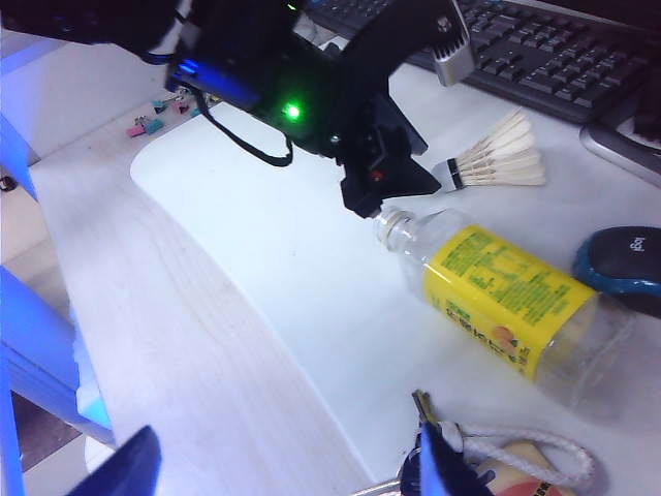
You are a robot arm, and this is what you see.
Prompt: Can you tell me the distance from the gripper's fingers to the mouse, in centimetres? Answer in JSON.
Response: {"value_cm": 26.9}

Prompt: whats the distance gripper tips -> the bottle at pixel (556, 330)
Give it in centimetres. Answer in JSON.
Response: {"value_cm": 19.7}

